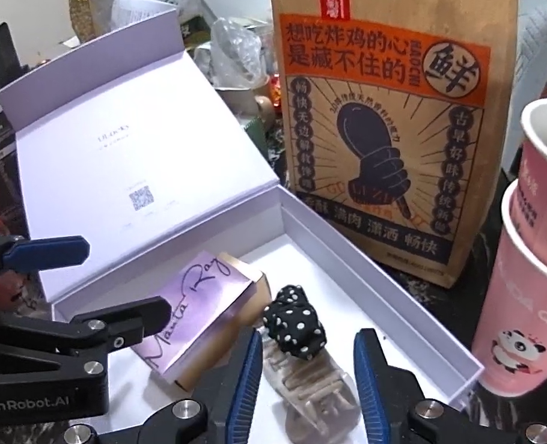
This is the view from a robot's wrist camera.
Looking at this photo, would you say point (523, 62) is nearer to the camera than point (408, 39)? no
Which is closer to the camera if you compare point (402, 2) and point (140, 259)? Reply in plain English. Point (402, 2) is closer.
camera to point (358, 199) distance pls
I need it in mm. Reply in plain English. It's about 276 millimetres away.
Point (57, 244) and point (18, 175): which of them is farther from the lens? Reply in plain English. Point (18, 175) sits farther back.
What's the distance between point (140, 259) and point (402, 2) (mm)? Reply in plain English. approx 257 millimetres
